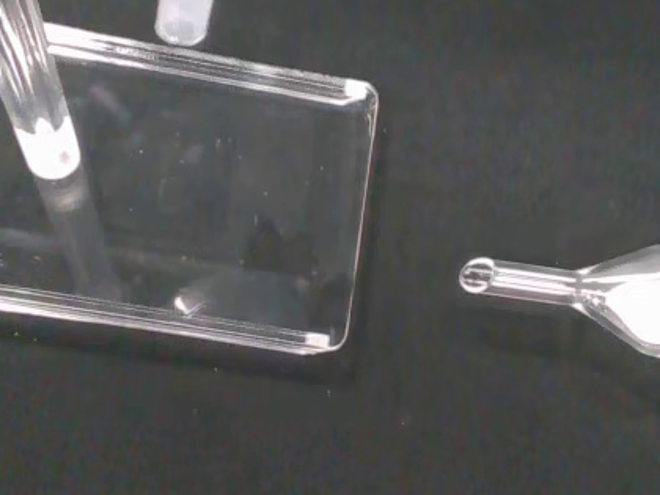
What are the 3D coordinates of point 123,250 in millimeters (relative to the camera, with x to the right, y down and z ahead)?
(-64, 1, 301)

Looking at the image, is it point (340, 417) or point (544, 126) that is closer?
point (340, 417)

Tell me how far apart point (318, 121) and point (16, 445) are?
137 mm

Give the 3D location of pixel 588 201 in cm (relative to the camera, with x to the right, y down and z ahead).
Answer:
(8.9, -1.6, 32.7)

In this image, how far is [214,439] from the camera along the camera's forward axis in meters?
0.285

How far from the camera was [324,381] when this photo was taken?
0.967 ft

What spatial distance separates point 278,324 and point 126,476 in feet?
0.202

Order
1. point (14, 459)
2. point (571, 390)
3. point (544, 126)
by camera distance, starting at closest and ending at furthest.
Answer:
1. point (14, 459)
2. point (571, 390)
3. point (544, 126)

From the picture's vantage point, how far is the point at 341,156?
1.055 ft

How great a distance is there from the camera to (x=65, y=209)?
30.3 cm

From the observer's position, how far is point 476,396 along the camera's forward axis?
0.298m

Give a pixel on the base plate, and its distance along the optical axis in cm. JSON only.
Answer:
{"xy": [200, 198], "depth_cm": 31.0}

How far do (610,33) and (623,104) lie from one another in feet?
0.099

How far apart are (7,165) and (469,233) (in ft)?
0.491

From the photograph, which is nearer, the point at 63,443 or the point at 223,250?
the point at 63,443

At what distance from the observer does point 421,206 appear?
12.57 inches

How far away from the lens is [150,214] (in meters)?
0.306

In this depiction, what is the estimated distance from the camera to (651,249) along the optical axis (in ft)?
0.995
